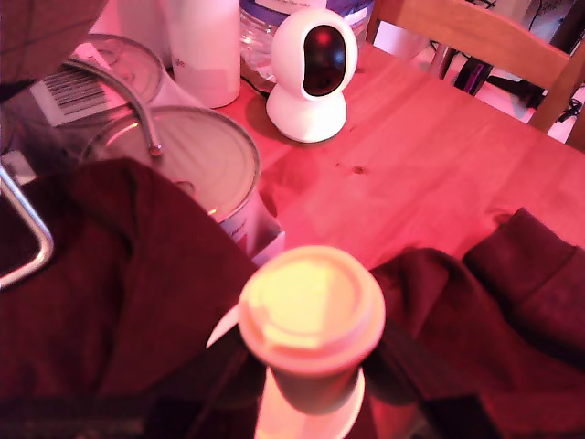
From the lens, the capsule at 311,315 is about 9.2 cm away.
Seen from the camera, the spot at pixel 172,311 lies at a depth of 19.9 cm.
Seen from the camera, the spot at pixel 64,95 lies at a depth of 25.7 cm.
Depth-wise, of the spot at pixel 515,99 and the spot at pixel 194,330, the nearer is the spot at pixel 194,330.
